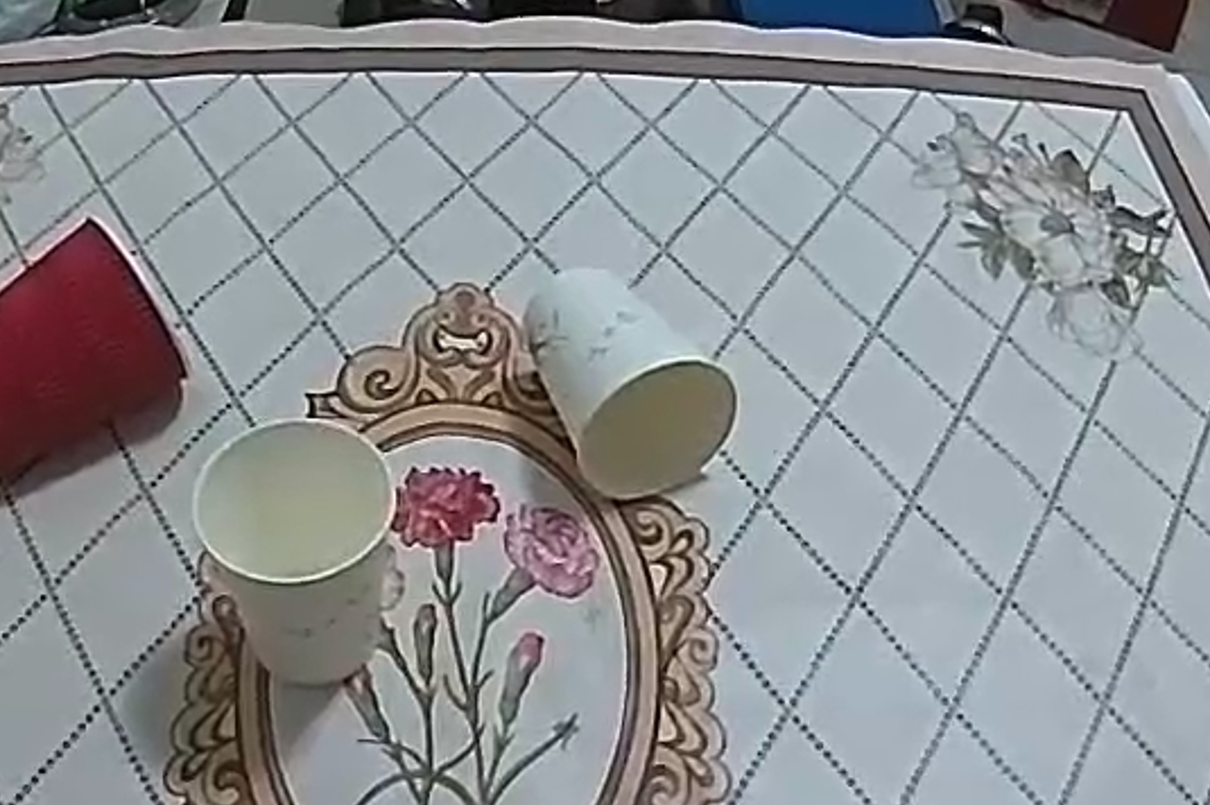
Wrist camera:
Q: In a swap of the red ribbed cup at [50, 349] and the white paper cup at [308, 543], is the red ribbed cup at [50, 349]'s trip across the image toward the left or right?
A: right
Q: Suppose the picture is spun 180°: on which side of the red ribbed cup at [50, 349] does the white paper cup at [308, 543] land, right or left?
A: left
